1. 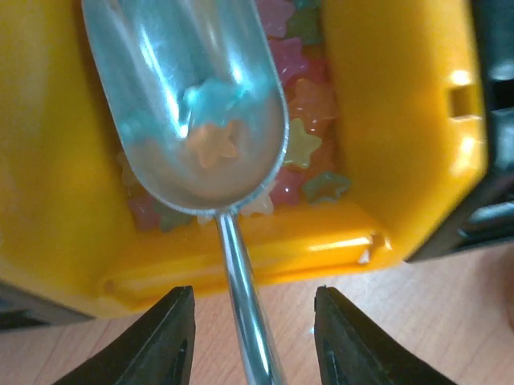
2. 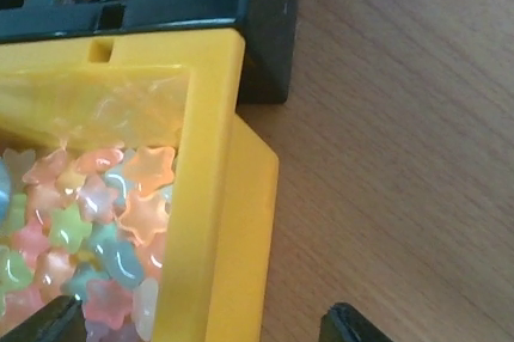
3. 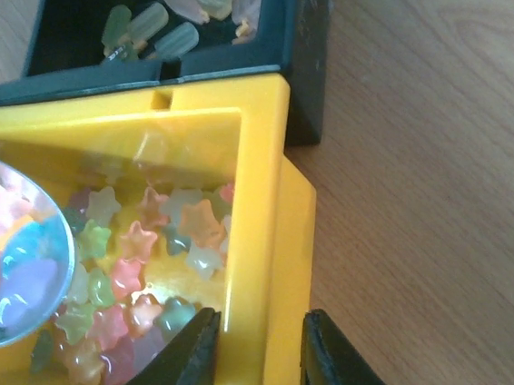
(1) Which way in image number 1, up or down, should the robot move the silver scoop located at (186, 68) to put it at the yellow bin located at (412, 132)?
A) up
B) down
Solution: B
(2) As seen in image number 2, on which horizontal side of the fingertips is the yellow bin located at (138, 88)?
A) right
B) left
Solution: B
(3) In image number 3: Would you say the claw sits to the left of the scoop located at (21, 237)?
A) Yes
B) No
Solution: B
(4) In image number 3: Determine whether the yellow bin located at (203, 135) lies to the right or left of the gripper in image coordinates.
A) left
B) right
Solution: A
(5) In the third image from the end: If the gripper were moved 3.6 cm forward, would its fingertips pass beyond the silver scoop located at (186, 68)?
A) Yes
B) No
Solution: B
